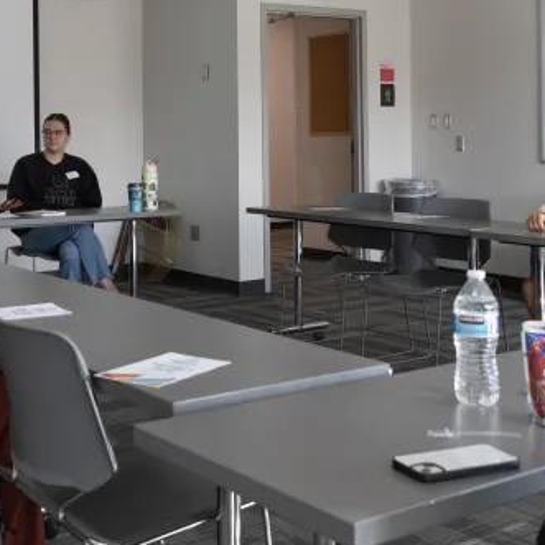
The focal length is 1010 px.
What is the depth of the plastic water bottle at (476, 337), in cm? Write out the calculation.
Edge pixels: (476, 269), (476, 406)
Physical size: about 22.5 cm
Size in pixels = 406 - 269 = 137 px
Depth = focal length * physical size / size in pixels = 1010 * 22.5 / 137 = 165.9 cm
